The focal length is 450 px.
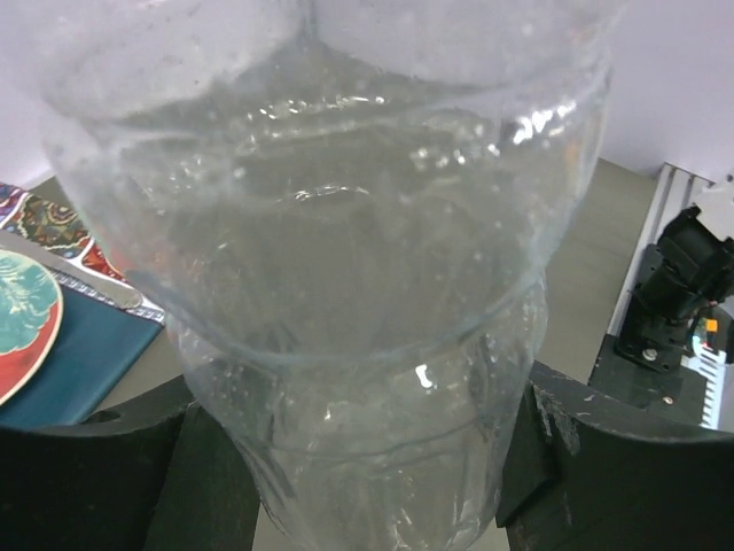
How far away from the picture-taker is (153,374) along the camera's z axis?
0.441 metres

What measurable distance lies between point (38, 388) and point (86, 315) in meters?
0.084

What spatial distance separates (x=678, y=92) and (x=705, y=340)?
0.369 meters

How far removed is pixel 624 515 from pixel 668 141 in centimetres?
81.6

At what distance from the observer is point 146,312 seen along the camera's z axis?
1.561 ft

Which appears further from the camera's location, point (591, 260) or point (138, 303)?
point (591, 260)

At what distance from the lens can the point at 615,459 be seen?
6.3 cm

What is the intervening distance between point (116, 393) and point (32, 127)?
0.392 m

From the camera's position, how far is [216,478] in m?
0.089

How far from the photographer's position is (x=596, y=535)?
0.069m

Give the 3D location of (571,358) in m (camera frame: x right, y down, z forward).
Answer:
(0.222, 0.092, 0.498)

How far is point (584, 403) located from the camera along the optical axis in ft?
0.267

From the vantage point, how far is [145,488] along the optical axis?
64 millimetres

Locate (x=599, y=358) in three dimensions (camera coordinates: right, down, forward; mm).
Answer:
(254, 92, 499)

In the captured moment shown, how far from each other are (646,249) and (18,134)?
83.9cm

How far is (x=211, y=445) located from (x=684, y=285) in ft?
1.735

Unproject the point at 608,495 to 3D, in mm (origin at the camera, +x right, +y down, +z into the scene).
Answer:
(35, 32, 65)

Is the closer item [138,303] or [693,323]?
[138,303]

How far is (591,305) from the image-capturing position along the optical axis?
0.544 meters

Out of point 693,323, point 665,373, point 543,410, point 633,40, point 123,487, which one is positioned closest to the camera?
point 123,487

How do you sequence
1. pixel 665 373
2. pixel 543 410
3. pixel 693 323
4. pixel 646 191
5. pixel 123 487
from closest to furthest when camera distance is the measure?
pixel 123 487 < pixel 543 410 < pixel 665 373 < pixel 693 323 < pixel 646 191

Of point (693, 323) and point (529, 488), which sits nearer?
point (529, 488)

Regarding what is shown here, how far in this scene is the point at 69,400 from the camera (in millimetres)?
412
